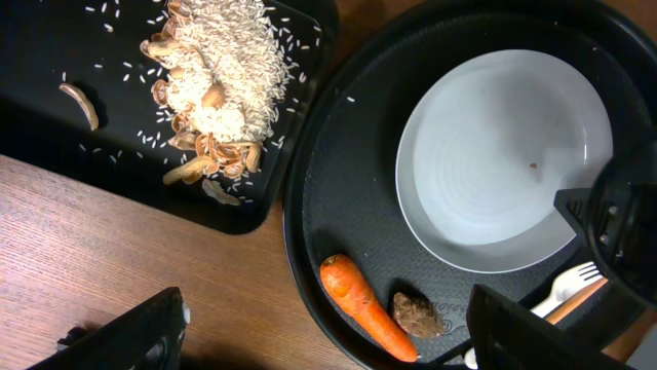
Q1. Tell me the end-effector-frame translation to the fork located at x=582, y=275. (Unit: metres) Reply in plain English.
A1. The TCP reaches the fork located at x=582, y=275 after a tool-frame translation of 0.245 metres to the right, 0.147 metres down and 0.178 metres forward.

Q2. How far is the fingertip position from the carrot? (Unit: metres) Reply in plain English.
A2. The fingertips are 0.186 metres from the carrot.

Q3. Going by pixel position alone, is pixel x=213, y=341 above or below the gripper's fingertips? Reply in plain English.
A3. Pixel x=213, y=341 appears below the gripper's fingertips in the picture.

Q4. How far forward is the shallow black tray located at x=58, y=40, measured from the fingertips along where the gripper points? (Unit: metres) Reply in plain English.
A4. Approx. 0.203 metres.

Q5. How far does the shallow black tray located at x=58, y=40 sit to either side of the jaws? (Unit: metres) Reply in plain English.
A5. Roughly 0.207 metres to the left for the shallow black tray located at x=58, y=40.

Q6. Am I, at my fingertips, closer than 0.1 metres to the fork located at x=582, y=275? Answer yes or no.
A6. No

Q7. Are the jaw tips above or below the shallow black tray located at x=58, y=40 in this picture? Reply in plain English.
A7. In the picture, the jaw tips are below the shallow black tray located at x=58, y=40.

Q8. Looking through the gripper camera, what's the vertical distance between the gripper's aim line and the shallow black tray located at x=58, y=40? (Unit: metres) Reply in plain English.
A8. 0.061 metres up in the wrist view.

